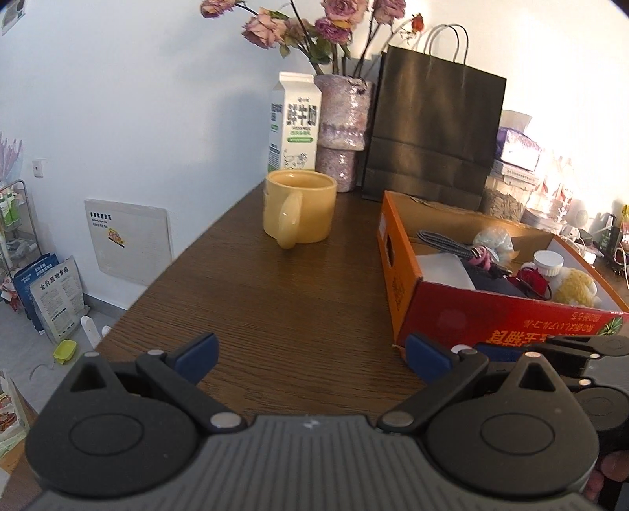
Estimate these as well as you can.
In this photo, does the brown worktop at (274,307) lie less than 100mm from the point the shot was taken from? (Y/N)
N
Camera-to-black paper bag at (432,125) range?
The black paper bag at (432,125) sits about 498mm away.
how far away is the yellow mug at (299,210) from the camera in this shot
326mm from the camera.
what's the real distance the brown worktop at (274,307) to the yellow mug at (299,210)
Close to 116mm.
Who's farther from the camera here, point (66,344) or the milk carton at (295,122)?
Point (66,344) is the more distant one.
